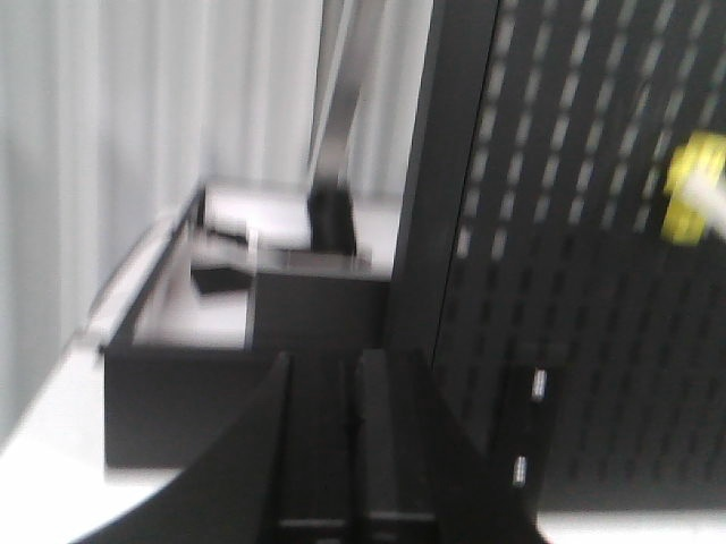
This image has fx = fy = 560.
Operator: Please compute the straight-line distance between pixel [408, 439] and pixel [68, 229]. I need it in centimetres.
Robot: 97.5 cm.
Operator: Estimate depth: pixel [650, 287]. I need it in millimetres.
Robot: 257 mm.
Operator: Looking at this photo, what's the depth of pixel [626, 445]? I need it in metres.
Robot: 0.285 m.
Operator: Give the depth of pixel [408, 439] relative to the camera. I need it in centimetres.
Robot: 8.4 cm.
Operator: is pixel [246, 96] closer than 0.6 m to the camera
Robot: Nope.
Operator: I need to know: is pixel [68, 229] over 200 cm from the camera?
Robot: Nope.
